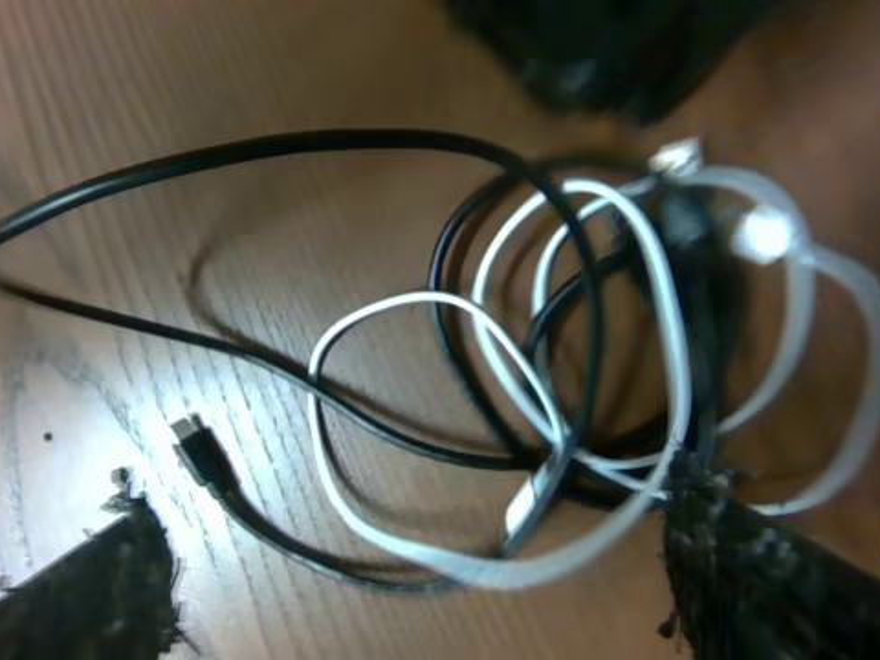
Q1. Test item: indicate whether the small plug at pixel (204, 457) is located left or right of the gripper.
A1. left

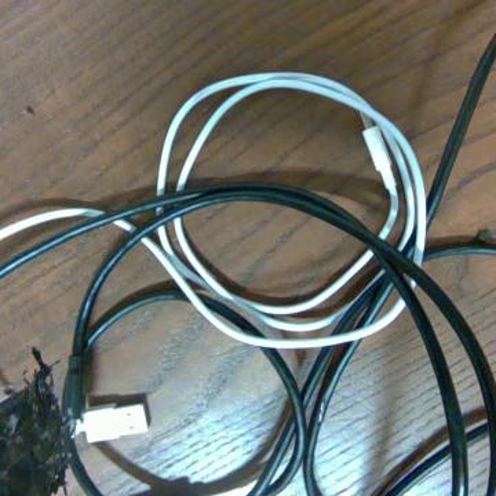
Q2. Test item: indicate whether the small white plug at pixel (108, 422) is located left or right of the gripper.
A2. left

